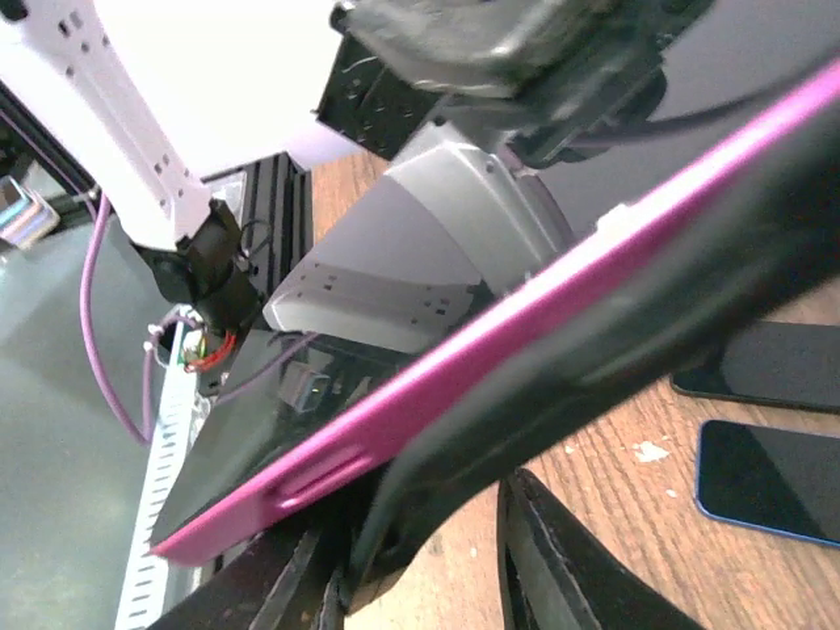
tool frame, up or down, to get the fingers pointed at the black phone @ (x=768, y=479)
down
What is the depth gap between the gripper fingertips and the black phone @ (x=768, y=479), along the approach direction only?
186 millimeters
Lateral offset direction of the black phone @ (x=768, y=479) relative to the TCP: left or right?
right
